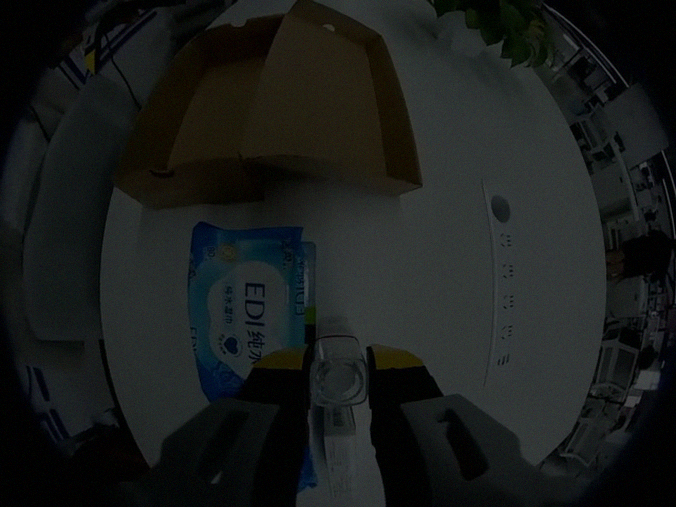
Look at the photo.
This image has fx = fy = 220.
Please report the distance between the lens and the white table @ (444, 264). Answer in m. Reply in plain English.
It's roughly 0.230 metres from the lens.

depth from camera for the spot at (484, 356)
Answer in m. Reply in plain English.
Close to 0.217 metres.

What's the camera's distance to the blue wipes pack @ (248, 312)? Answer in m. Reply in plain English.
0.169 metres, roughly.

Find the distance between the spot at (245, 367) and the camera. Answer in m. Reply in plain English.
Roughly 0.164 metres from the viewpoint.

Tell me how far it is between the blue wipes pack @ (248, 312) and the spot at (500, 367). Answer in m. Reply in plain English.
Approximately 0.322 metres.

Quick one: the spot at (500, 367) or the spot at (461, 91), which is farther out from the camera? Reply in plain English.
The spot at (461, 91) lies farther out.

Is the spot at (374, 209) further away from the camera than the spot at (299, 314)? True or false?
True.

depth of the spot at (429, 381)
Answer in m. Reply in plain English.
About 0.067 metres.

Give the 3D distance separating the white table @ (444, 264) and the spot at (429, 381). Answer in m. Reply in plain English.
It's about 0.186 metres.

